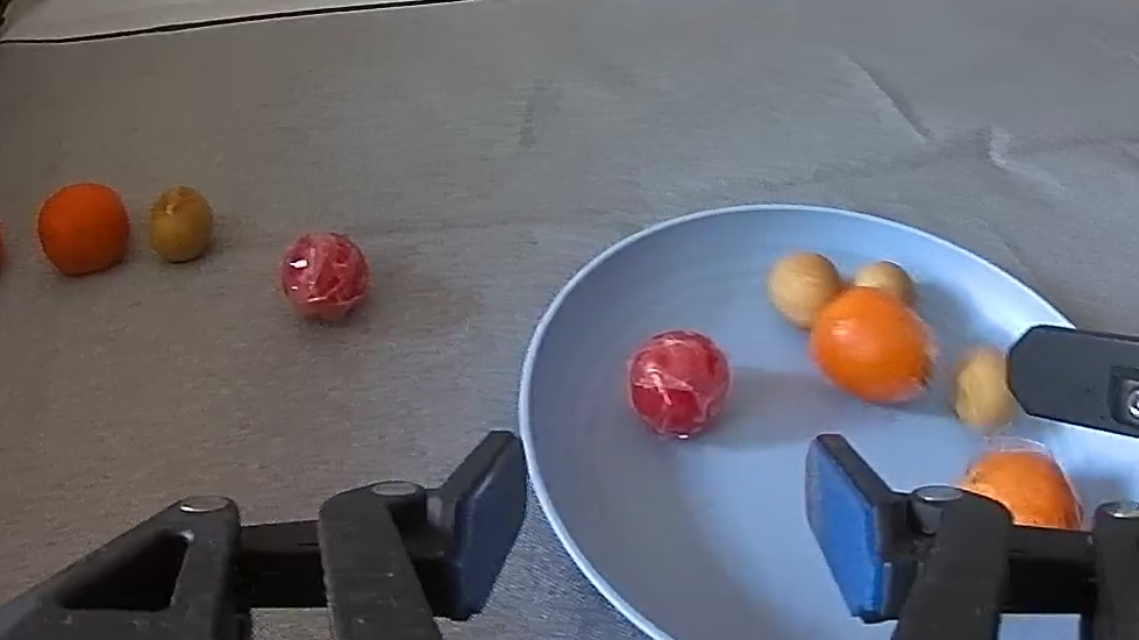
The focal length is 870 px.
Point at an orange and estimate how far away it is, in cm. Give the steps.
Pixel: (871, 347)
Endpoints: (828, 302), (919, 393)
Size in the image = √((919 − 828)² + (393 − 302)²) = 129 px
True size ≈ 4.2 cm
Depth = focal length × true size / size in the image = 870 × 4.2 / 129 = 28.3 cm
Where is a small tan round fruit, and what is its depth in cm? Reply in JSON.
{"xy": [180, 226], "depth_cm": 28.4}
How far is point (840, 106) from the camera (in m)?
0.437
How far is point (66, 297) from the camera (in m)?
0.266
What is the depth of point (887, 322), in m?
0.272
